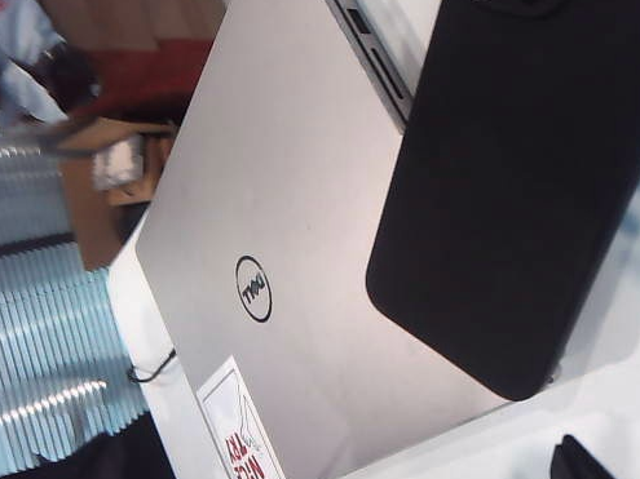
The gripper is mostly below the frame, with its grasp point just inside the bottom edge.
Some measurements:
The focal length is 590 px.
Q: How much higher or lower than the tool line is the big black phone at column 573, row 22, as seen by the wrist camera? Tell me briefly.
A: Move 4.3 cm up.
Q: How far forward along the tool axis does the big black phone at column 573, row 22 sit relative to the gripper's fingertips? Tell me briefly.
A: Around 11.5 cm forward.
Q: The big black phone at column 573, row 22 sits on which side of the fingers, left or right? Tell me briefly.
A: Should be right.
